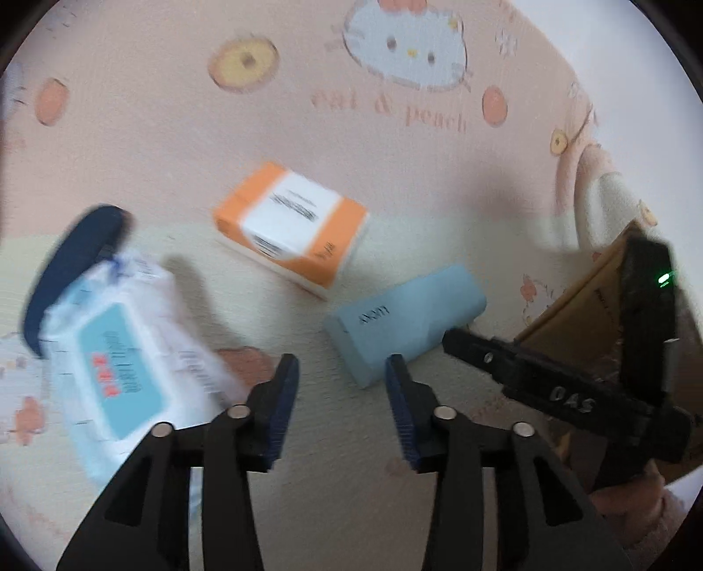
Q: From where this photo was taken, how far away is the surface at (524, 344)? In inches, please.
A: 9.3 inches
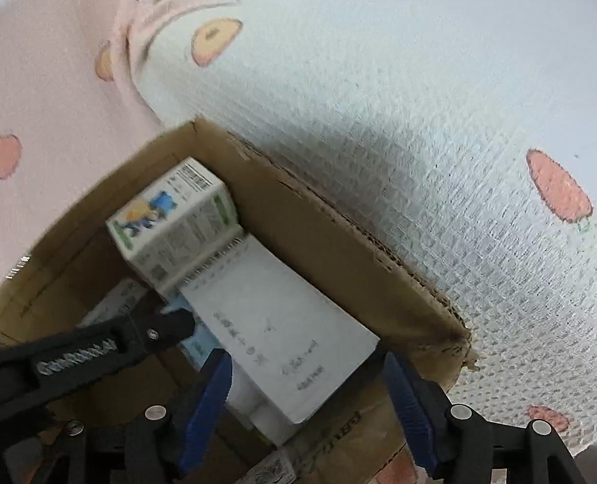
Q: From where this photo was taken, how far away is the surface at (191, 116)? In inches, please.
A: 10.3 inches
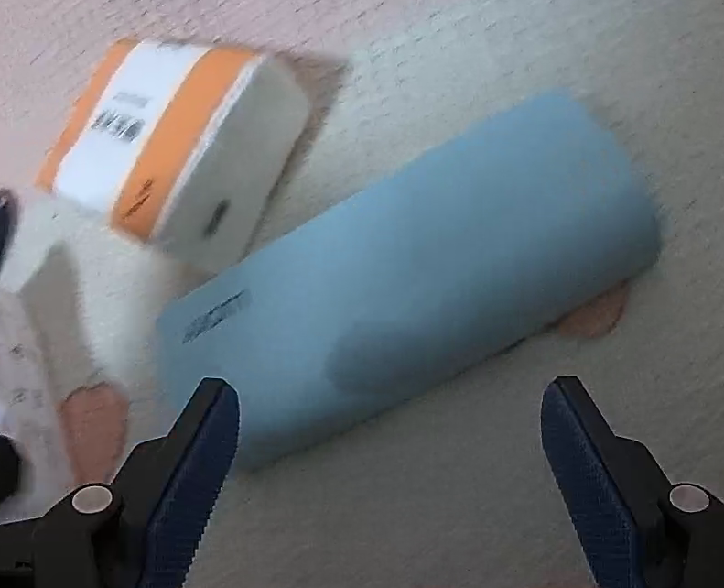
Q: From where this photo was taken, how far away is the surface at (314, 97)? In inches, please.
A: 9.1 inches
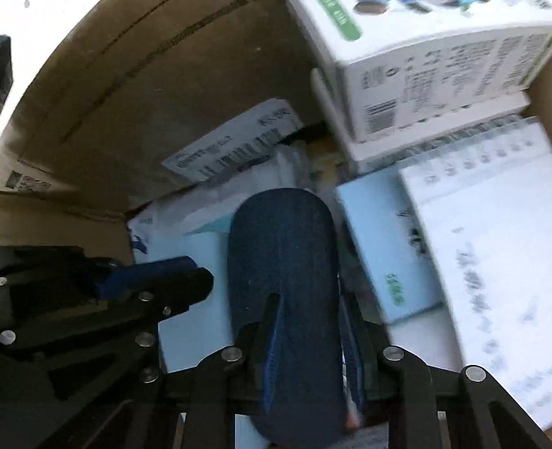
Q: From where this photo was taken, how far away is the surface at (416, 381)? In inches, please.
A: 2.2 inches
